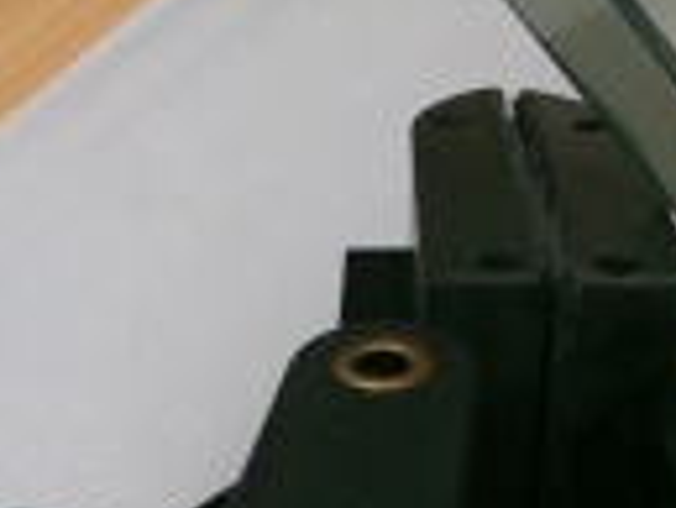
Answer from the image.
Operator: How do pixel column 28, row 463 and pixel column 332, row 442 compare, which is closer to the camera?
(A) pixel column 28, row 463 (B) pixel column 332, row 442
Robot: (B) pixel column 332, row 442
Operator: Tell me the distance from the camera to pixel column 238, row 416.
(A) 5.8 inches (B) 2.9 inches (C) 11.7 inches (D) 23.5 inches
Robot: (A) 5.8 inches
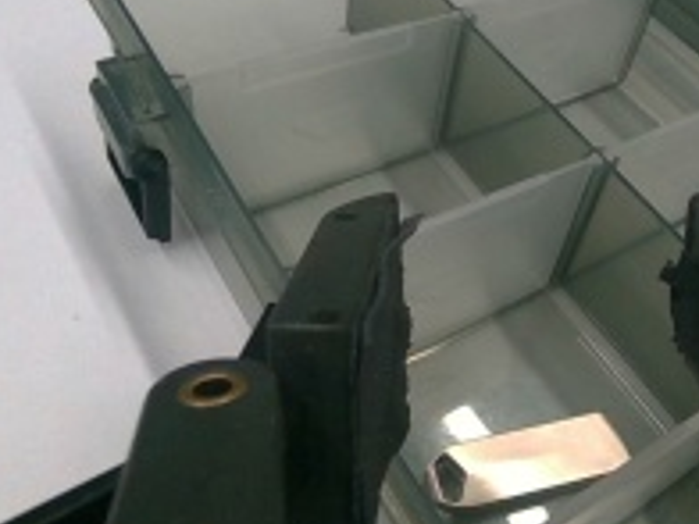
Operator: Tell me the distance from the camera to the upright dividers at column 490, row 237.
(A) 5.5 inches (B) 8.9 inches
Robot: (A) 5.5 inches
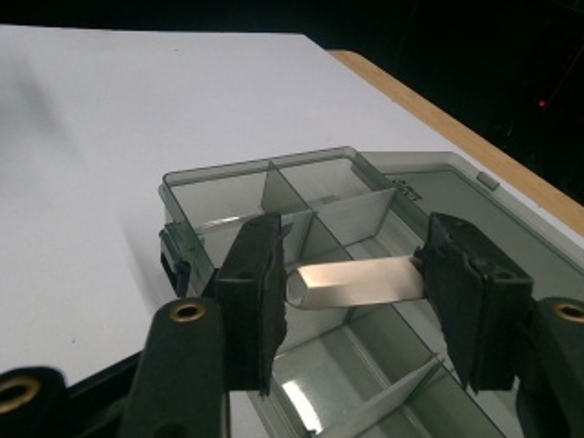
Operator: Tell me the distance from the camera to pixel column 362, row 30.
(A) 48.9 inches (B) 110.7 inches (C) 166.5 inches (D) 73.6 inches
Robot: (A) 48.9 inches
